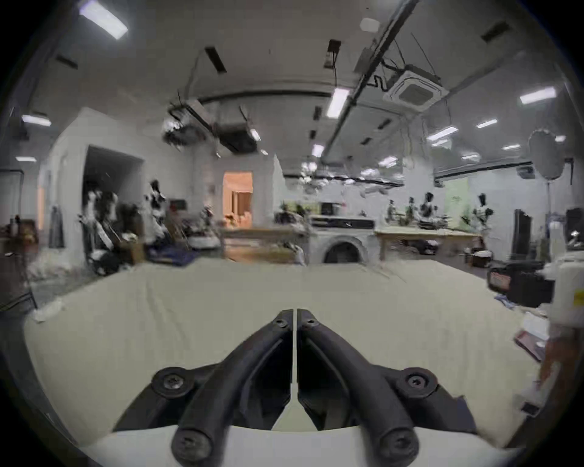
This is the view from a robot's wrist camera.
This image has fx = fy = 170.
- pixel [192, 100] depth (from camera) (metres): 2.69
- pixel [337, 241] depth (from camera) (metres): 1.42
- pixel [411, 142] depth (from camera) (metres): 5.13
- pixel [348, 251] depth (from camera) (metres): 1.47
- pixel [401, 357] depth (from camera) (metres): 0.27
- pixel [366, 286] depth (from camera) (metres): 0.67
